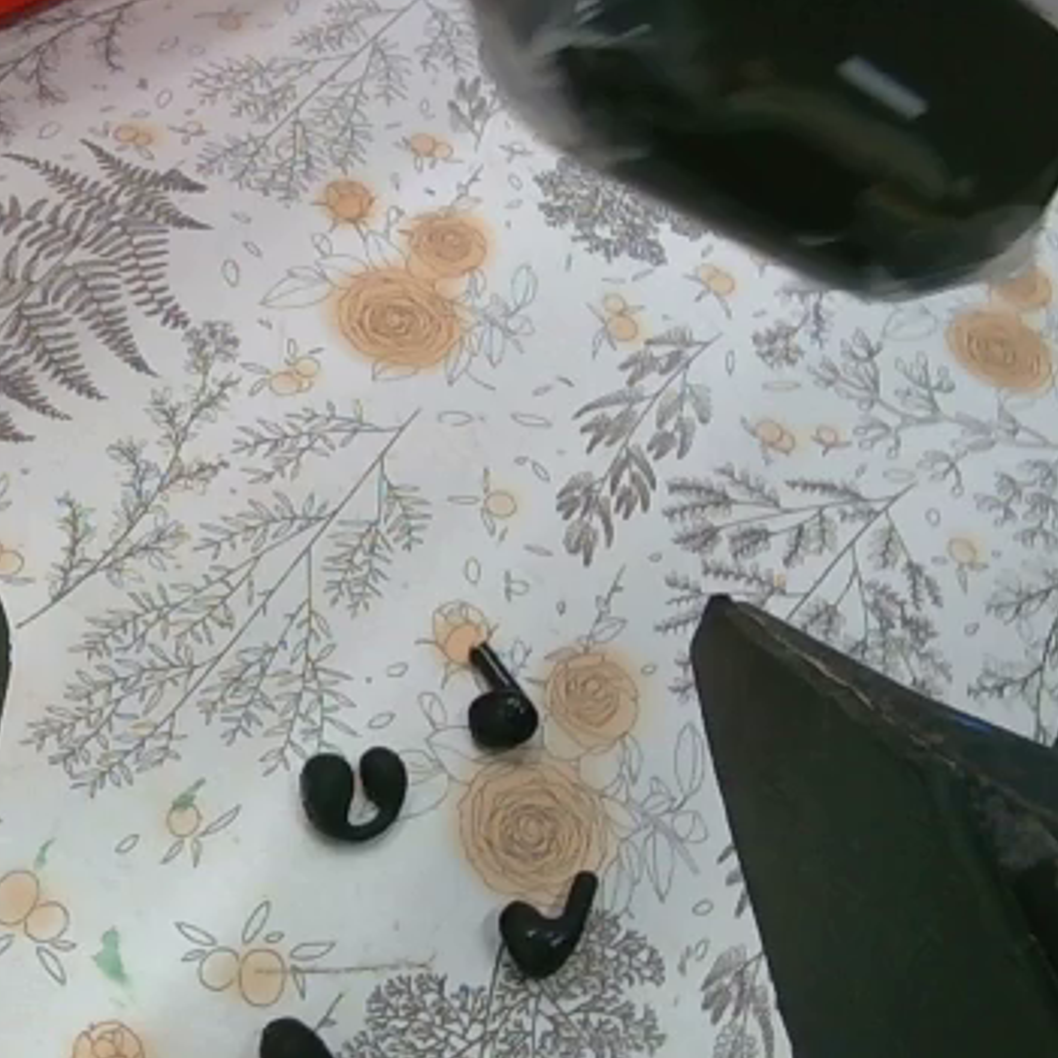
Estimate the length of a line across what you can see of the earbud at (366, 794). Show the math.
Physical size ≈ 2.6 cm
Edges: (304, 802), (406, 790)
Size in the image = √((406 - 304)² + (802 - 790)²) = 103 px
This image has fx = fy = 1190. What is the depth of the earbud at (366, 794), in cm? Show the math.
Depth = focal length × physical size / size in the image = 1190 × 2.6 / 103 = 30.0 cm
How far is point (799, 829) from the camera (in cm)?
11.7
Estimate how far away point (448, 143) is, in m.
0.448
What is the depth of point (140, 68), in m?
0.450
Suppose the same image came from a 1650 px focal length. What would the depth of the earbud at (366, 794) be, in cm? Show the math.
Depth = focal length × physical size / size in the image = 1650 × 2.6 / 103 = 41.7 cm
